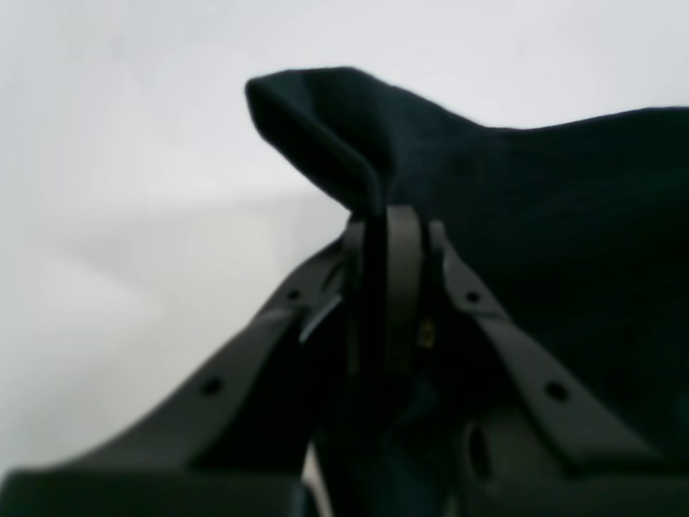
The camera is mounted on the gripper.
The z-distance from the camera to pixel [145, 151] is 0.254m.
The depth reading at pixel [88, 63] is 0.297m.
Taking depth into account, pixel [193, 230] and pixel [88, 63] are 0.174m apart.
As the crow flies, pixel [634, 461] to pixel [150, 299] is 0.218m.
